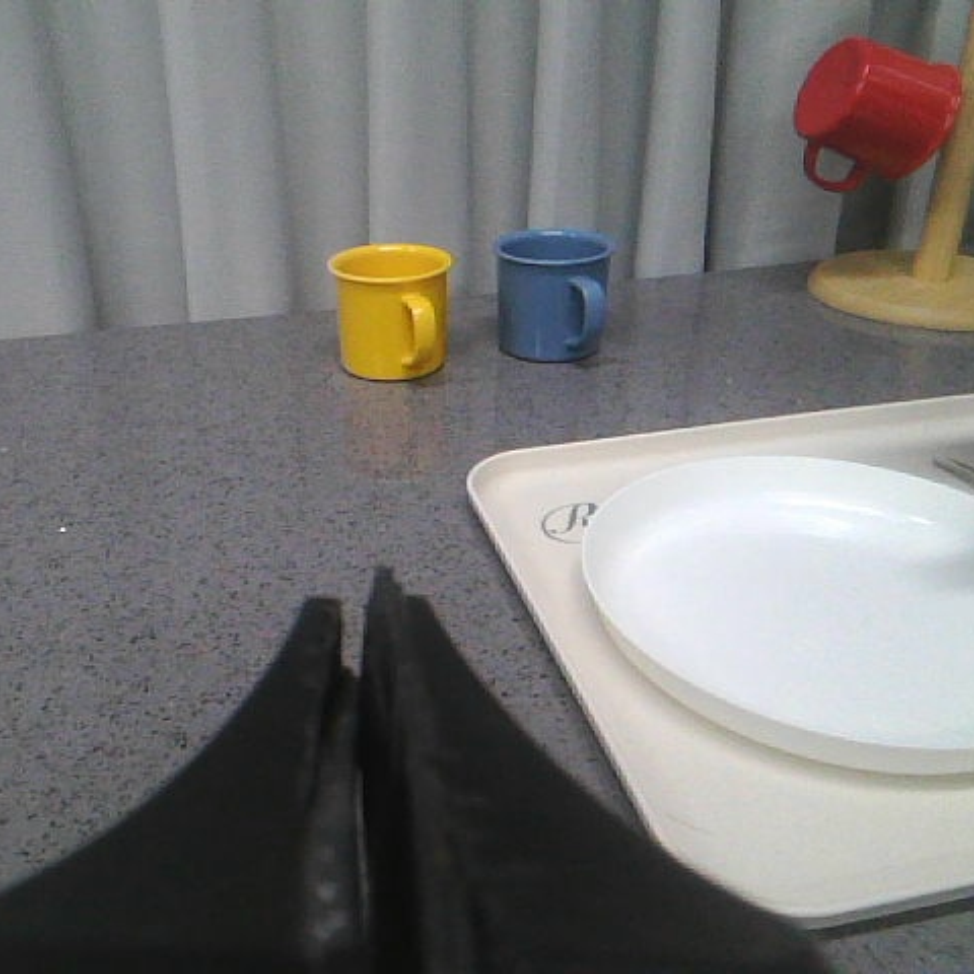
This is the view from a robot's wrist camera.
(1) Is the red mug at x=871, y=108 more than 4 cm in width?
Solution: yes
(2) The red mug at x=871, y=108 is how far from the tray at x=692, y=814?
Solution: Roughly 50 cm in a straight line.
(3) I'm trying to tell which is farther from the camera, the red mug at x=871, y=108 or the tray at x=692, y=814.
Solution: The red mug is the more distant one.
